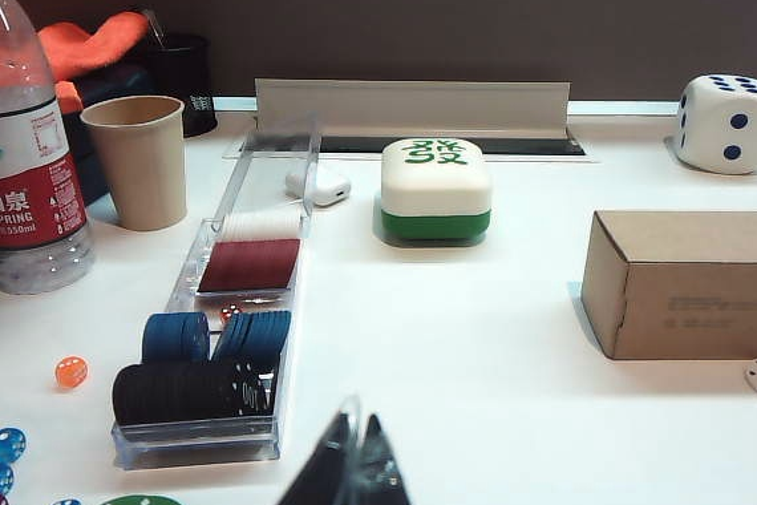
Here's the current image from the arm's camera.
The box at <707, 282> — how far ahead of the fingertips along the approach axis? Give it in centimetres. -> 20.9
Should you shift left or right to be lined up with the box at <707, 282>? -> right
